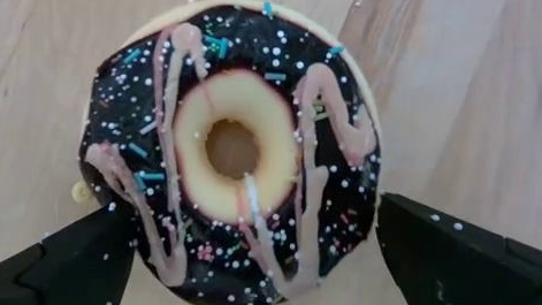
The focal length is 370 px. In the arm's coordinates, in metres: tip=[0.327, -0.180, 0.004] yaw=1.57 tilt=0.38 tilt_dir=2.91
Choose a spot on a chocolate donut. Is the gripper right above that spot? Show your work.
Chocolate donut: at (231, 153)
Spot straight below the gripper: (254, 205)
Offset right in the image ≈ -0.008 m
Offset up in the image ≈ 0.015 m
Image right, in the arm's axes = (cos(yaw), sin(yaw)) = (cos(1.57), sin(1.57)) = (0.001, 1.000)
Image up, in the arm's axes = (-sin(yaw), cos(yaw)) = (-1.000, 0.001)
Move = offset right × image right + offset up × image up = -0.008 × (0.001, 1.000) + 0.015 × (-1.000, 0.001) = (-0.015, -0.008) m
Goal = tip + move = (0.327, -0.180) + (-0.015, -0.008) = (0.312, -0.188) m
Length of the move = √((-0.015)² + (-0.008)²) = 0.017 m
Lined up (within 0.02 m)? 0.017 < 0.02, so yes
